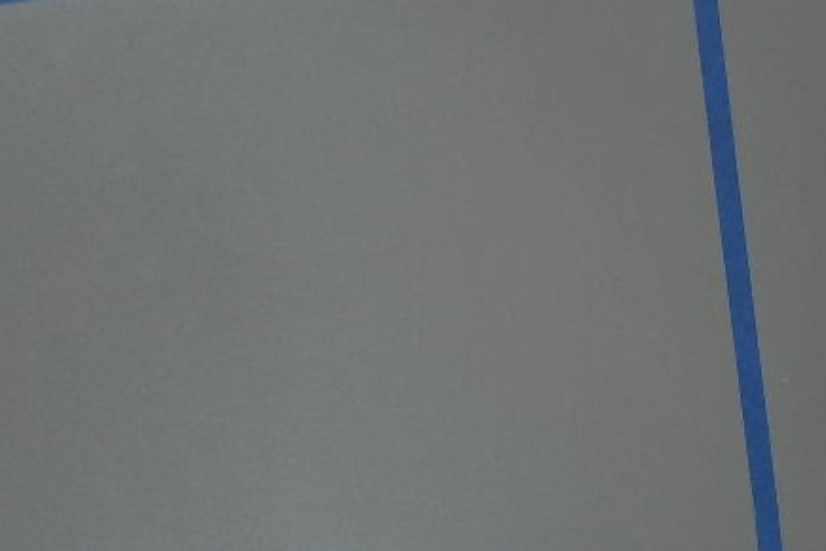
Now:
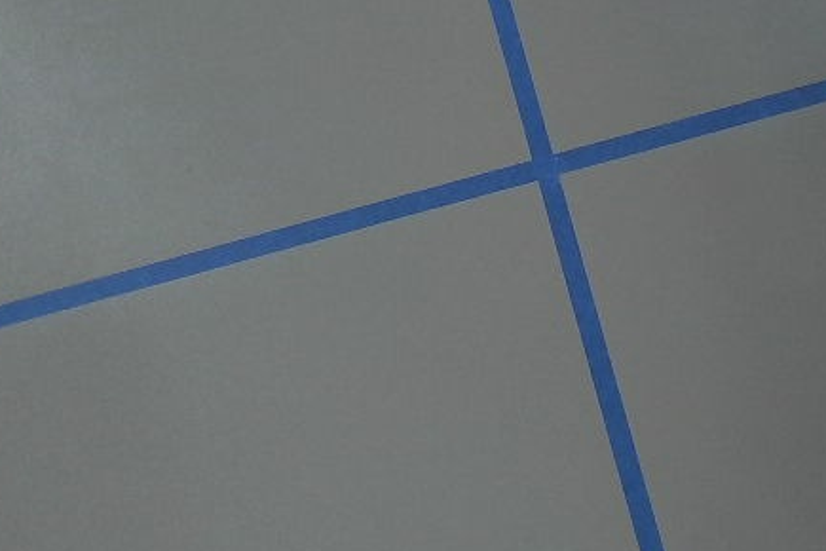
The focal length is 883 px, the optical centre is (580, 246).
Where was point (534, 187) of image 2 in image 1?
out of view
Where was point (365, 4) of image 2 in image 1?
out of view
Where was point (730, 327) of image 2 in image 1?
out of view
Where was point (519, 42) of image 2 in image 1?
out of view
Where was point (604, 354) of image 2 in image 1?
[726, 112]
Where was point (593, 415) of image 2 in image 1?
[704, 173]
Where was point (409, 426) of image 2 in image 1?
[509, 156]
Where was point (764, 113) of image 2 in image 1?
out of view
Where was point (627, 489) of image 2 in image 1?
[727, 254]
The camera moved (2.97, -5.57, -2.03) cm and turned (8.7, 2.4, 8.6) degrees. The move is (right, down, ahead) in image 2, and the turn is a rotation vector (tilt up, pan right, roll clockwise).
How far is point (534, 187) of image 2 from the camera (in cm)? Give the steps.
Same point in image 1: out of view, so can't triangulate
Estimated depth ≈ 40.7 cm
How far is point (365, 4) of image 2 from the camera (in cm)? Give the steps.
Same point in image 1: out of view, so can't triangulate
Estimated depth ≈ 42.0 cm
